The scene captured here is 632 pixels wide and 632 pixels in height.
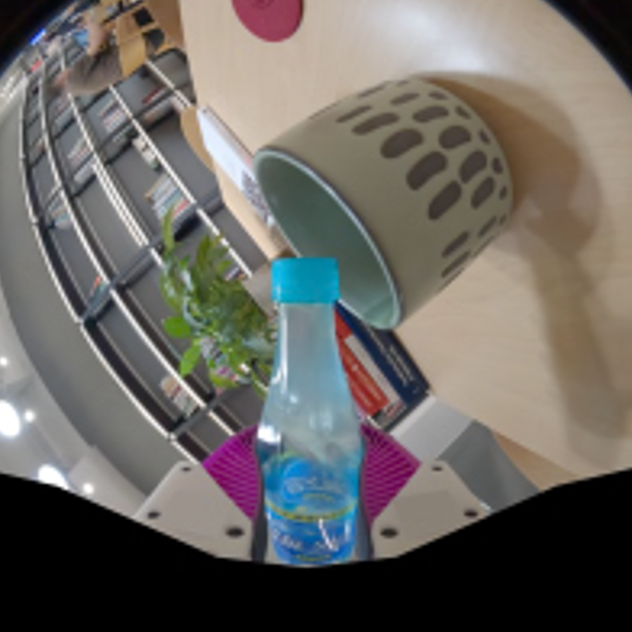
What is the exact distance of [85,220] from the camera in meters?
1.637

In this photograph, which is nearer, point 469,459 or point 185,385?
point 185,385

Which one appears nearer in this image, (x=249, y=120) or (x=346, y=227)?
(x=346, y=227)

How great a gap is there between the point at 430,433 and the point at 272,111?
2.460m

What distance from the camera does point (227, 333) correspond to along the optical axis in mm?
514

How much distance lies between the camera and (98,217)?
5.525 feet

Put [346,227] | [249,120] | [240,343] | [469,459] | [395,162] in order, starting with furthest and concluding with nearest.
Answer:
[469,459]
[240,343]
[249,120]
[346,227]
[395,162]

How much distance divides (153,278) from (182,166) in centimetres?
94.1

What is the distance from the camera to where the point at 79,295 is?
1.673m

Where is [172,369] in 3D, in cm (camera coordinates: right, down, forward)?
(-94.9, 35.7, 167.9)

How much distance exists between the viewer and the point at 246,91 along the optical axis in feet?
0.739

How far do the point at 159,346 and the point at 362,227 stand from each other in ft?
6.550

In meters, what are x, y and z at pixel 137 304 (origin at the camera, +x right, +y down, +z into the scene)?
(-1.361, -0.082, 1.838)

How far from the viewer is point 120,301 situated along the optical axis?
155.1 cm

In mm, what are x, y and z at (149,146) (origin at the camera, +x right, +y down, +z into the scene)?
(-1185, -1217, 1479)

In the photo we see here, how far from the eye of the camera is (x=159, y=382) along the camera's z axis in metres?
1.942

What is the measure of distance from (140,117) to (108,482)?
3216mm

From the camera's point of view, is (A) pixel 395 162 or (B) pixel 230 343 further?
(B) pixel 230 343

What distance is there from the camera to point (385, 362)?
0.429 m

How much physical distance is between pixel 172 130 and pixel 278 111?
7.869 ft

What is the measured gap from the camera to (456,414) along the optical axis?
2167 mm

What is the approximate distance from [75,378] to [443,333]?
108.41 inches

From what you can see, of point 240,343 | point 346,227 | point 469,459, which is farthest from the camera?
point 469,459
